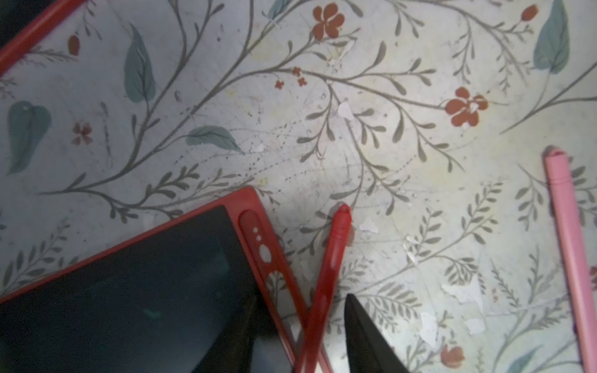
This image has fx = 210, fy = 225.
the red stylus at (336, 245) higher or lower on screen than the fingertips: higher
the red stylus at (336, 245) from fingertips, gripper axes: 2cm to the right, then 2cm up, then 1cm forward
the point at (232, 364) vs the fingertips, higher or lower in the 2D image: lower
